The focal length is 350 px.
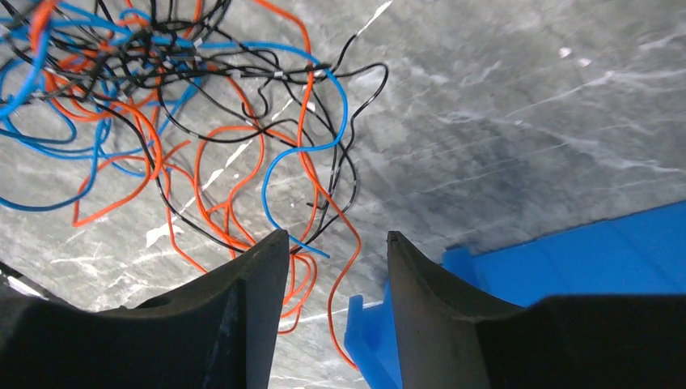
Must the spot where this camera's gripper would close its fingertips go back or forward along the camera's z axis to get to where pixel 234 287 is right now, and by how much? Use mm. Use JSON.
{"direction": "back", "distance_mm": 65}

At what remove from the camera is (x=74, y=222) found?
232 millimetres

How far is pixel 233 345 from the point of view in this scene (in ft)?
0.26

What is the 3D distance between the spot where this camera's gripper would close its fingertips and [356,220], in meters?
0.06

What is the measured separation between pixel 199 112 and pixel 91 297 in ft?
0.62

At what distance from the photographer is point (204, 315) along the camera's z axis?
6.4 cm

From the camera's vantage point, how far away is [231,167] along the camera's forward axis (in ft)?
0.66

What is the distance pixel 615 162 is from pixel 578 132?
28 millimetres

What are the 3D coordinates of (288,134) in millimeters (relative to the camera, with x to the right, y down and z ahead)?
(-33, -31, 188)

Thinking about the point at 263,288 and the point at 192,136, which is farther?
the point at 192,136

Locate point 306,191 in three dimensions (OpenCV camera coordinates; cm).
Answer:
(-2.5, -0.1, 20.4)

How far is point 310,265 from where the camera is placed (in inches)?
9.08

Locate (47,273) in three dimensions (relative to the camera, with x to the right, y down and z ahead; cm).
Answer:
(-22.5, 6.0, 25.8)

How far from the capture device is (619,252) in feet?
0.57

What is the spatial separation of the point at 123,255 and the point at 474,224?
0.770ft

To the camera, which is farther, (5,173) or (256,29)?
(5,173)

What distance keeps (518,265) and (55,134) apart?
0.897 ft

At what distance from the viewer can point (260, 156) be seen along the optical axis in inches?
7.49

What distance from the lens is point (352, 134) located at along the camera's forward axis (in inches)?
7.26

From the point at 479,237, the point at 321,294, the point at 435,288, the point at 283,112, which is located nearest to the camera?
the point at 435,288

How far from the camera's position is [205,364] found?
0.06 meters

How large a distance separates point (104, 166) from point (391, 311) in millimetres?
189

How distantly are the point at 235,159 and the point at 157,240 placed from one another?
0.289 ft

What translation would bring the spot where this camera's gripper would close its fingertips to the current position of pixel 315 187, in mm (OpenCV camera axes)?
(-14, -22, 52)

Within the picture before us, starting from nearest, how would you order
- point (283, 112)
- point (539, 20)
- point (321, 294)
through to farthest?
point (539, 20), point (283, 112), point (321, 294)

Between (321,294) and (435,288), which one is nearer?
(435,288)

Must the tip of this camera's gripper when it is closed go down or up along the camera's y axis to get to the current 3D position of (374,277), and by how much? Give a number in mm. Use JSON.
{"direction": "down", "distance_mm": 37}
